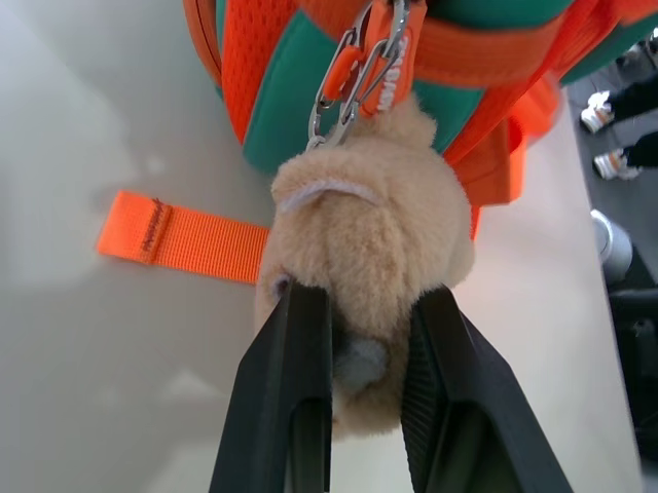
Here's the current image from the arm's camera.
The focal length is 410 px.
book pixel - can't see any book
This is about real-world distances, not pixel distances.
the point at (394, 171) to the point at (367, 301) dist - 0.025 meters
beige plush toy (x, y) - (365, 222)
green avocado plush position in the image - no green avocado plush in view
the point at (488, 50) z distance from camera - 0.087 meters
